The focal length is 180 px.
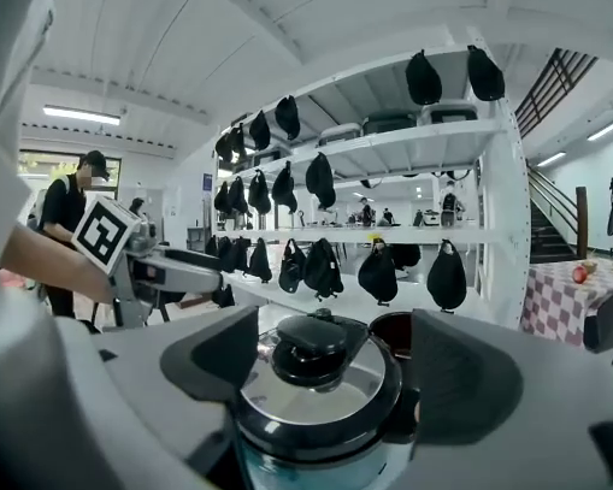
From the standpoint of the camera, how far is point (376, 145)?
0.66 metres

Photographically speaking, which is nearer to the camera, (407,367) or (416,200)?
(407,367)

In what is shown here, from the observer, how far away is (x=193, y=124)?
246.3 cm

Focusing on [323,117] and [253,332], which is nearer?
[253,332]

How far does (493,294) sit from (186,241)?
492.8cm

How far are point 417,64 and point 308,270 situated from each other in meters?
1.04

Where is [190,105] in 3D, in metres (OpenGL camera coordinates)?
(-1.870, 2.051, -2.113)

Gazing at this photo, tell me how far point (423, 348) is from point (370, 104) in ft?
4.46

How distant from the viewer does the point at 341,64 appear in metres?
1.20

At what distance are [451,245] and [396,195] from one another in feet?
18.99

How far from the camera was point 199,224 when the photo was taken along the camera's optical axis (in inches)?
164.55

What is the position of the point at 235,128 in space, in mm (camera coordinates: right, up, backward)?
(-559, 852, -1172)

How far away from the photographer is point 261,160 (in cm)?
130.1

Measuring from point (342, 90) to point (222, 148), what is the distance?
995 mm

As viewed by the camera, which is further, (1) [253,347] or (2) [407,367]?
(2) [407,367]

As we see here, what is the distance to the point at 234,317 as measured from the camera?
0.251ft

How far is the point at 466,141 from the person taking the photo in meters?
0.52

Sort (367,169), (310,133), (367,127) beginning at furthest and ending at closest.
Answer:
(310,133), (367,169), (367,127)

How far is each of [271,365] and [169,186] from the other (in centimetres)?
474.7

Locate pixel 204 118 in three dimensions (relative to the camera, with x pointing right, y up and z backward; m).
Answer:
(-1.780, 2.018, -2.437)

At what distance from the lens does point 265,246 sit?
3.675ft

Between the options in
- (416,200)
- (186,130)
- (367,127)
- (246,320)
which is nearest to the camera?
(246,320)

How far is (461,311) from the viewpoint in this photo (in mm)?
678
